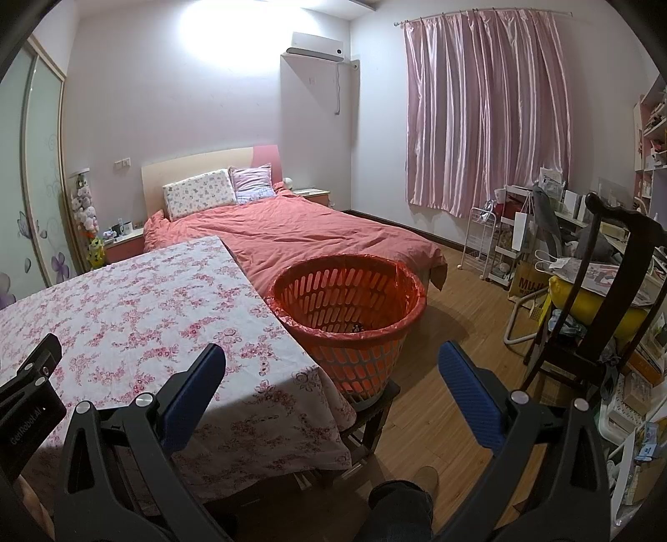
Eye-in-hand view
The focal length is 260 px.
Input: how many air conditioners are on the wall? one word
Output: One
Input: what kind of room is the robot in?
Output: It's in a bedroom.
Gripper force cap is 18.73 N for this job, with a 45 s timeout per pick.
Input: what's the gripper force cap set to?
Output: 18.73 N
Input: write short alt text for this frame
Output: A bedroom with a bed, a plastic basket and a cluttered desk area, seen past black gripper jaws.
Input: What's the distance from my viewpoint to the salmon cover seen at (x=300, y=234) (meters)? Roughly is fine.
Output: It's 1.4 m away.
